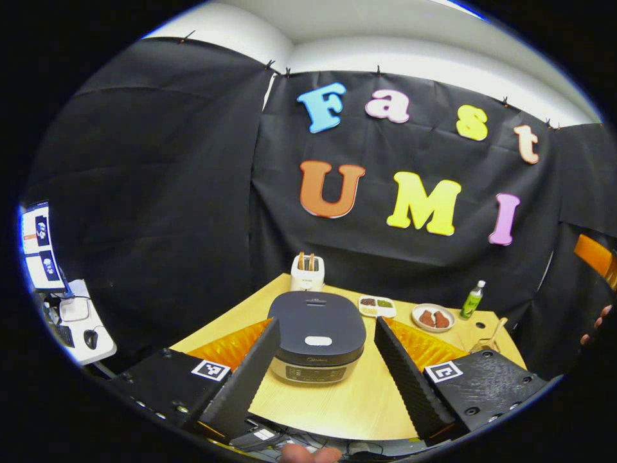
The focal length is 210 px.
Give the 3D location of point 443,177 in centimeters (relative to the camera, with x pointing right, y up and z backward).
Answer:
(60.0, 28.4, -74.8)

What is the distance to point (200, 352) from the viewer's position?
0.084m

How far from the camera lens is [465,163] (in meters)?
0.694

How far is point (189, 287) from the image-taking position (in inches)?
33.46

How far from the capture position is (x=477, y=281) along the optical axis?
2.293 feet

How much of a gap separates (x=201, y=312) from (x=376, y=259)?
0.958m

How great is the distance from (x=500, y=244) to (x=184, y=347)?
1.294 m

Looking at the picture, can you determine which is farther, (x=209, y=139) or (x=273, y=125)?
(x=273, y=125)

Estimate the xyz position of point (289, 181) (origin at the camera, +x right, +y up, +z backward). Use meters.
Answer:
(-0.097, 0.280, -0.978)

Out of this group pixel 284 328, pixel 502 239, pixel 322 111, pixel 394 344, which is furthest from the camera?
pixel 322 111

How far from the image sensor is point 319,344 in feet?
1.001

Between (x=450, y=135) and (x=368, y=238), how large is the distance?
0.709 m

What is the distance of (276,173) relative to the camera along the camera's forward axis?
986 mm

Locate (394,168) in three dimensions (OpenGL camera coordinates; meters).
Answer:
(0.378, 0.327, -0.824)

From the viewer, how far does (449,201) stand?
0.754m

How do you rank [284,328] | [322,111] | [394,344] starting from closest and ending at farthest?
[394,344], [284,328], [322,111]

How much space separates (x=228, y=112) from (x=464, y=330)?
145.5 cm

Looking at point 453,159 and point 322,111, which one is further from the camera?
point 322,111

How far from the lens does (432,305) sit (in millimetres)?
675

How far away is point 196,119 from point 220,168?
0.979 feet

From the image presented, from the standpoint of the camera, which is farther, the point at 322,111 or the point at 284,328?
the point at 322,111

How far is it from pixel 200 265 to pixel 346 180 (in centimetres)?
83.1

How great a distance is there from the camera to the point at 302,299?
45.8cm
